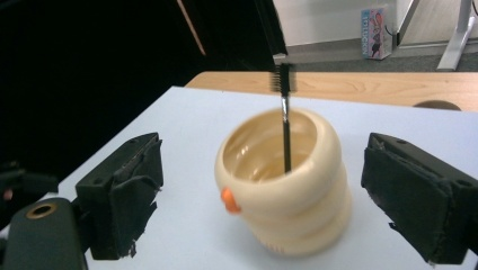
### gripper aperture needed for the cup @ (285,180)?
9.7 cm

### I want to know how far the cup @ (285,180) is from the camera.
16.0 cm

